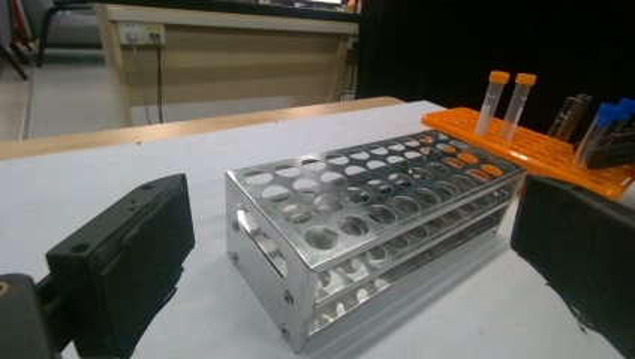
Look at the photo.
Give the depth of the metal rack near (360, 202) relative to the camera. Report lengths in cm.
about 21.1 centimeters
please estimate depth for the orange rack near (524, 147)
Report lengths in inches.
about 16.3 inches
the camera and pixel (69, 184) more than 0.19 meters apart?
yes
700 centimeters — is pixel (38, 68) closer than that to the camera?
yes
